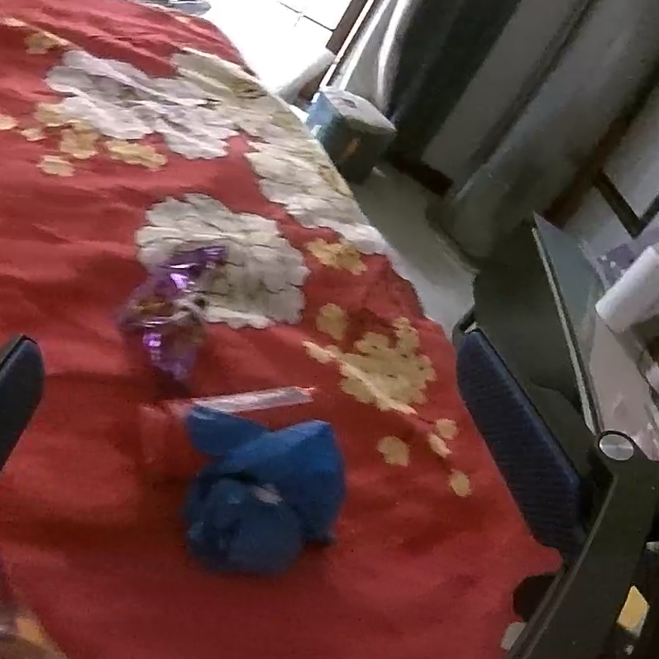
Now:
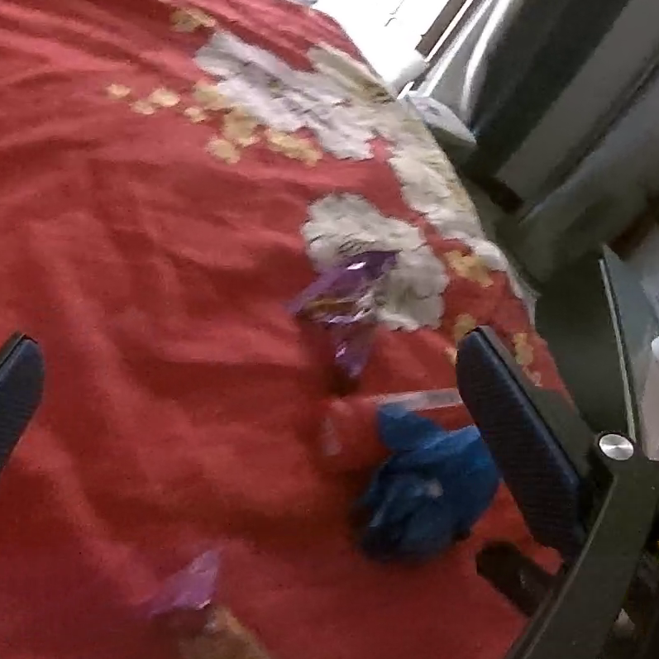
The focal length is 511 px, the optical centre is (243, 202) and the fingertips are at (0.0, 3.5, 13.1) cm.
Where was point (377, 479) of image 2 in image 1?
[197, 487]
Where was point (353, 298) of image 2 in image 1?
[173, 300]
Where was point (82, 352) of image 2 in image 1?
out of view
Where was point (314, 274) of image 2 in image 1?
[143, 278]
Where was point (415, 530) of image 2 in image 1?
[247, 538]
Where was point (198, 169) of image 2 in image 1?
[25, 187]
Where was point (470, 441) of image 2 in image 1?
[296, 442]
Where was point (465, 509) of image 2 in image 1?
[310, 514]
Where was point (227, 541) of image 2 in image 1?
[36, 551]
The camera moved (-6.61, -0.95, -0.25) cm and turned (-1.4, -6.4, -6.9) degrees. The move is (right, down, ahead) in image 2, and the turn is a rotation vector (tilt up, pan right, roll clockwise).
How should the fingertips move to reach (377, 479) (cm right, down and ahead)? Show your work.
In image 1: (197, 487)
Lens distortion: too large to triangulate
Depth by eye ≈ 18.3 cm
Right of the camera ≈ 5.5 cm
Down from the camera ≈ 11.4 cm
Offset = (right, down, depth) - fingertips = (5.5, 11.4, 18.3) - (0.0, 3.5, 13.1) = (5.5, 7.9, 5.2) cm
Would the fingertips close on that exact spot? no
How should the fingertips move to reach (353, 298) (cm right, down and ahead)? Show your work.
In image 1: (173, 300)
Lens distortion: small
Corrected for the turn = (173, 300) rotated by (1.4, 6.4, 6.9) degrees = (220, 281)
Parallax in x = 220 - 353 = -133 px
Pixels from centre = 220 - 243 = -23 px
Depth = (focal length * move right - pixels from centre * move ahead) / parallax = (511 * (-6.61) - (-23) * (-0.25)) / (-133) = (-3377.71 - 5.75) / (-133) = -3383.46 / (-133) = 25.4 cm
Right of the camera ≈ 5.7 cm
Down from the camera ≈ 4.9 cm
Offset = (right, down, depth) - fingertips = (5.7, 4.9, 25.4) - (0.0, 3.5, 13.1) = (5.7, 1.4, 12.3) cm
Would the fingertips close on that exact spot? no
